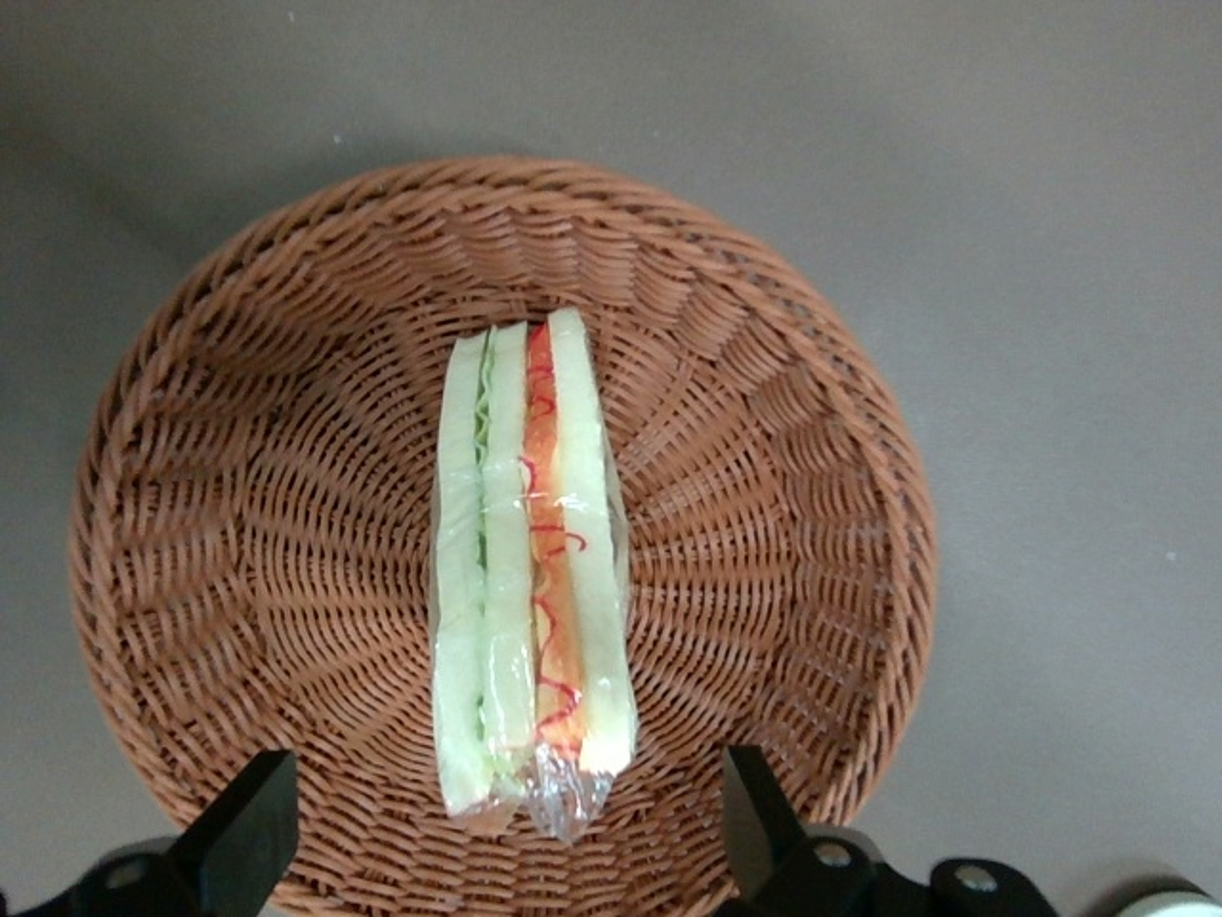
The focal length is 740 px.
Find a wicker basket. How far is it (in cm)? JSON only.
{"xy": [252, 511], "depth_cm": 28.6}
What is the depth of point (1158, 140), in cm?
27.2
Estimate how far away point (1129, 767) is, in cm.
32.9
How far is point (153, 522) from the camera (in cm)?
25.9
